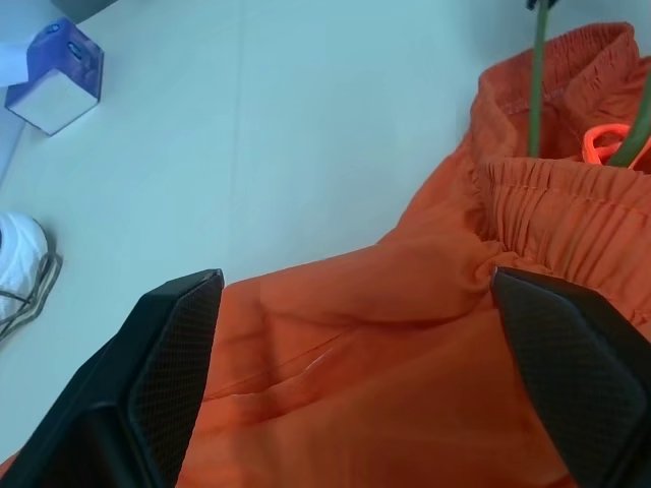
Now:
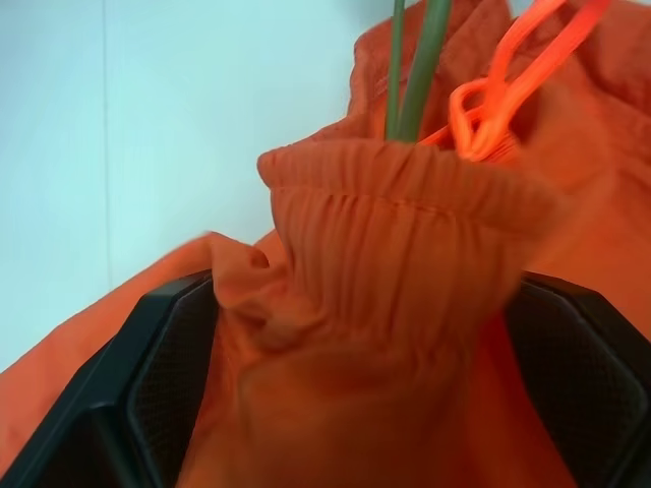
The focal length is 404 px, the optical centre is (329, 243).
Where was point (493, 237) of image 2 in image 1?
out of view
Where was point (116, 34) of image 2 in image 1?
[248, 38]
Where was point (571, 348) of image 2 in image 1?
on the gripper
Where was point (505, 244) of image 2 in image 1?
out of view
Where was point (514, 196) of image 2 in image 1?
out of view
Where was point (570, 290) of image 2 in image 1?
on the gripper
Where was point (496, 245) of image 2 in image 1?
out of view
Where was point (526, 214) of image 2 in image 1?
out of view
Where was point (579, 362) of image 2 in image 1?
on the gripper
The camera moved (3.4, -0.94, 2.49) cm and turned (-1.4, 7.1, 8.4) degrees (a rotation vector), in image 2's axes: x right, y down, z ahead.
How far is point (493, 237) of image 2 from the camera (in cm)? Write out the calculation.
In image 1: out of view, so can't triangulate
Estimated depth ≈ 6.9 cm
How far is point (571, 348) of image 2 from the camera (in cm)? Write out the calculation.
In image 1: it moves with the camera, so can't triangulate
Estimated depth ≈ 7.2 cm
